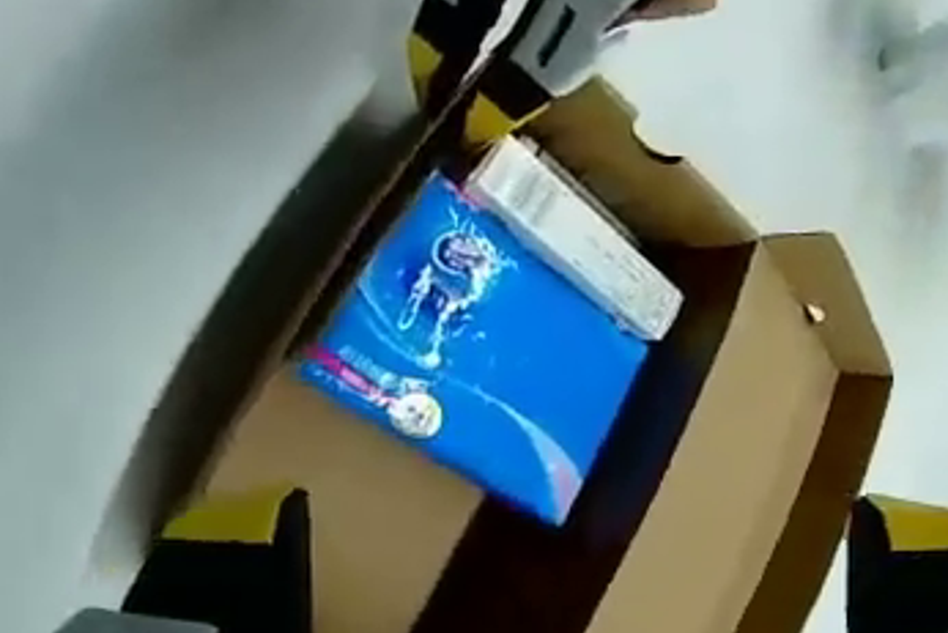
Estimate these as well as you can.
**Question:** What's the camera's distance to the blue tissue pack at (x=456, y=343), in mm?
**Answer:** around 220 millimeters

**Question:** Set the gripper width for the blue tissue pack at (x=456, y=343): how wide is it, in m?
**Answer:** around 0.09 meters

